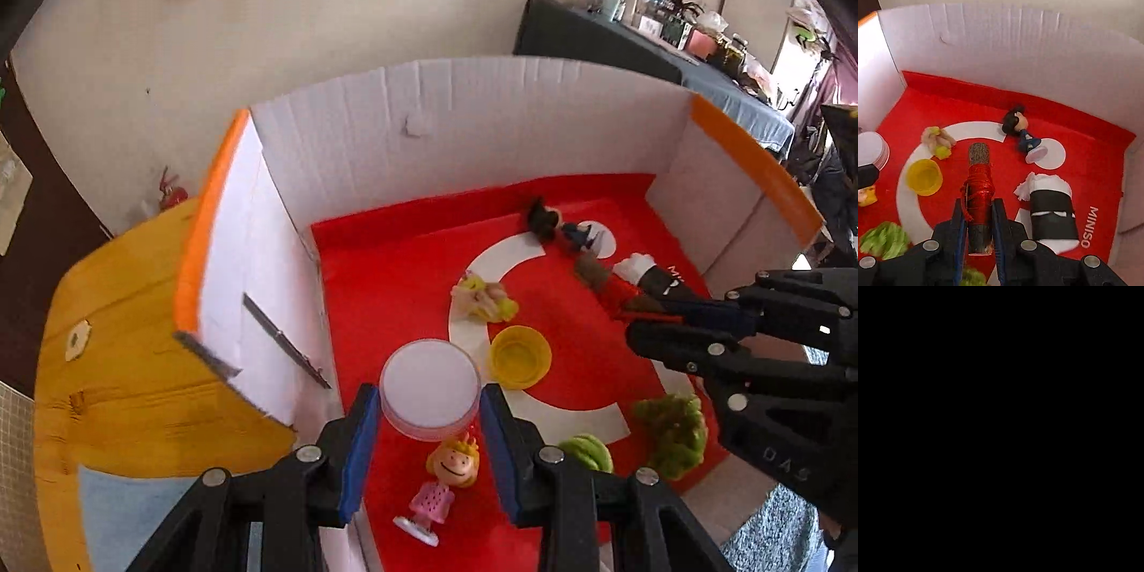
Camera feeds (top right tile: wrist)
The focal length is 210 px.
### how wide is the red-wrapped stick @ <978, 193>, more than 3 centimeters?
No

### Please determine how far apart the black-banded roll @ <1050, 210> and the red-wrapped stick @ <978, 193> are.
4.8 centimeters

